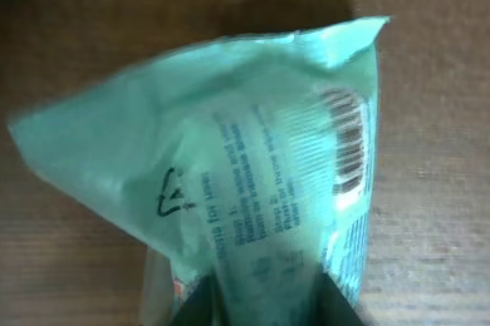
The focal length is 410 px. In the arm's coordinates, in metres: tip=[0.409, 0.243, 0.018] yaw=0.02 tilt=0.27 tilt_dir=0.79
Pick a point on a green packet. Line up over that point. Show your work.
Green packet: at (211, 149)
Going straight down, the gripper lands at: (259, 297)
Gap right in the picture ≈ -0.011 m
Gap up in the picture ≈ 0.037 m
Picture right, in the arm's axes = (cos(yaw), sin(yaw)) = (cos(0.02), sin(0.02)) = (1.000, 0.020)
Picture up, in the arm's axes = (-sin(yaw), cos(yaw)) = (-0.020, 1.000)
Move = gap right × picture right + gap up × picture up = -0.011 × (1.000, 0.020) + 0.037 × (-0.020, 1.000) = (-0.012, 0.037) m
New position = tip + move = (0.409, 0.243) + (-0.012, 0.037) = (0.397, 0.280) m
Distance to move = √((-0.012)² + 0.037²) = 0.039 m
Lined up before moving (within 0.02 m)? 0.039 ≥ 0.02, so no
